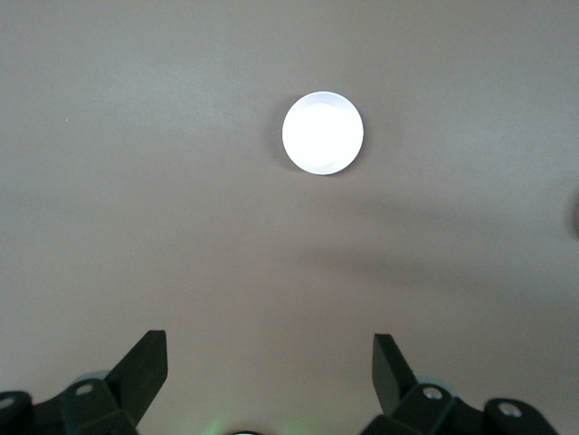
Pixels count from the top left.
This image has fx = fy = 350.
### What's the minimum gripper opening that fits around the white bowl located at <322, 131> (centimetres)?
12.5 centimetres

